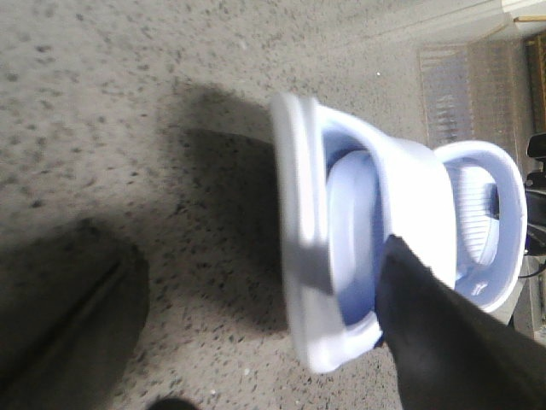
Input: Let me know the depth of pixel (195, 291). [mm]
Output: 156 mm.
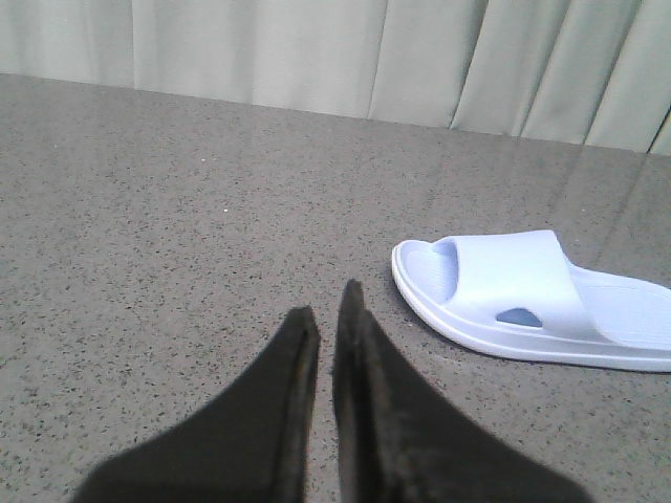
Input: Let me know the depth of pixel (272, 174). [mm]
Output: 546 mm.
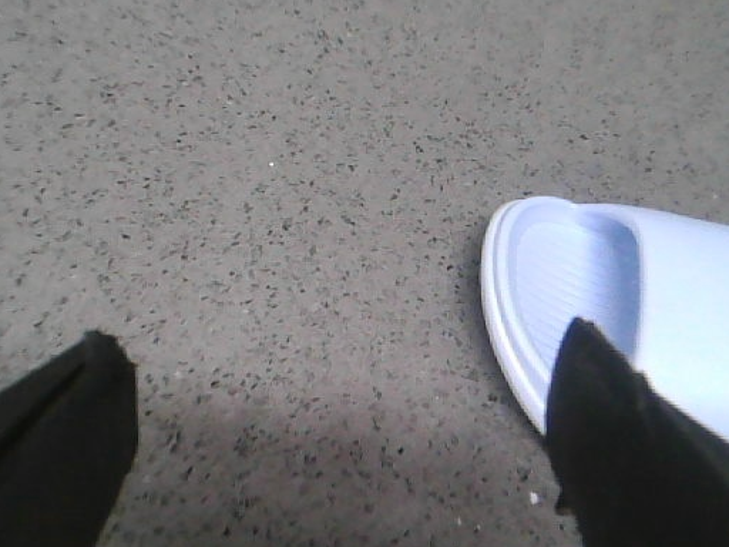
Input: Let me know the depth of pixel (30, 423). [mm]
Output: 83 mm.
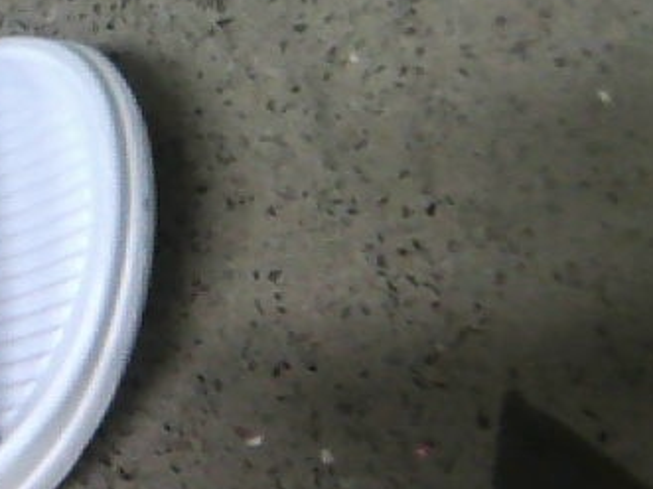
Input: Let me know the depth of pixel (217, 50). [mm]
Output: 213 mm.
